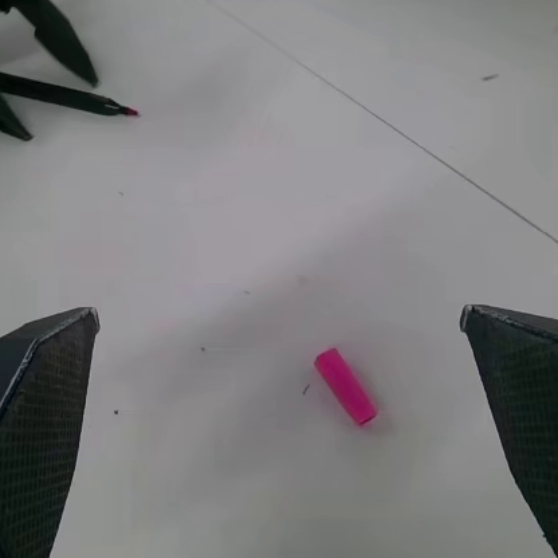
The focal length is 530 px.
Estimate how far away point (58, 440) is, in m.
0.080
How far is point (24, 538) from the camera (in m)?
0.068
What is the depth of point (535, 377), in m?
0.080
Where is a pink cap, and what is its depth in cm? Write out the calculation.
Position in the image: (336, 370)
Edge pixels: (322, 352), (368, 420)
Size in the image = √((368 − 322)² + (420 − 352)²) = 82 px
Actual size ≈ 3.3 cm
Distance from the camera = focal length × actual size ÷ size in the image = 530 × 3.3 ÷ 82 = 21.3 cm
